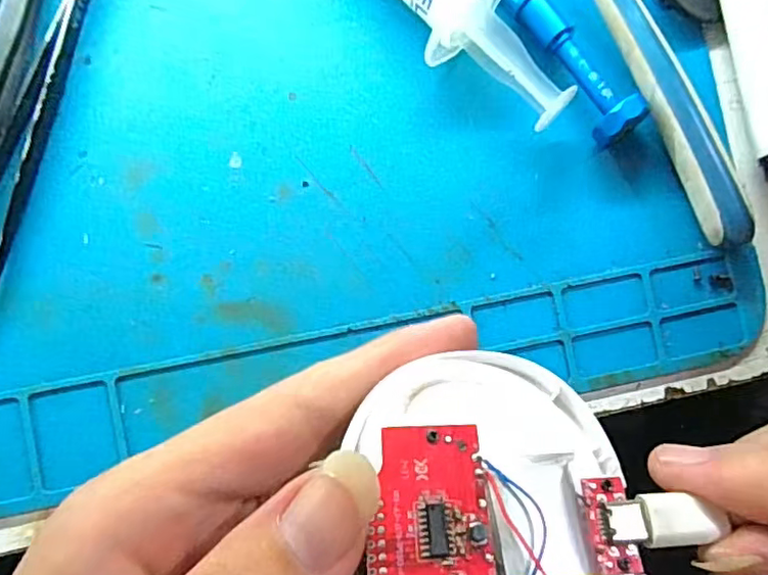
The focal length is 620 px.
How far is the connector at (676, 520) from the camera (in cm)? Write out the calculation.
Opposite edges: (608, 528), (730, 523)
True size ≈ 2.5 cm
Size in pixels = sqrt((730 - 608)^2 + (528 - 523)^2) = 122 px
Distance from the camera = focal length * true size / size in pixels = 620 * 2.5 / 122 = 12.7 cm
